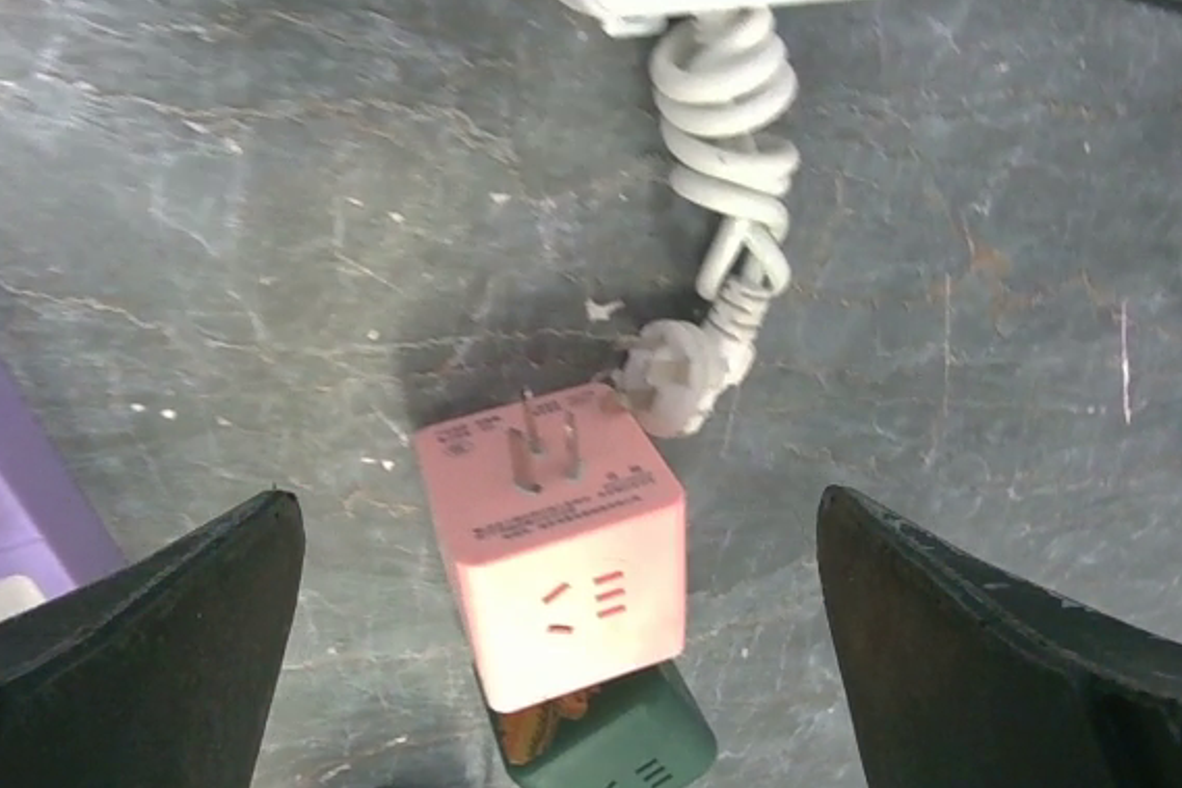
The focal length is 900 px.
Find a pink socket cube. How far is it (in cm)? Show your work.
Position in the image: (555, 489)
Edge pixels: (525, 400), (609, 679)
Size in the image = √((609 - 525)² + (679 - 400)²) = 291 px
Physical size ≈ 8.1 cm
Depth = focal length · physical size / size in the image = 900 · 8.1 / 291 = 25.1 cm
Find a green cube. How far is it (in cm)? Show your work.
Position in the image: (609, 745)
Edge pixels: (519, 783), (708, 728)
Size in the image = √((708 - 519)² + (783 - 728)²) = 197 px
Physical size ≈ 6.4 cm
Depth = focal length · physical size / size in the image = 900 · 6.4 / 197 = 29.2 cm
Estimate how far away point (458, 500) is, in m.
0.229
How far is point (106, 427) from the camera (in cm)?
22.5
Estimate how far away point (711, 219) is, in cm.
25.1
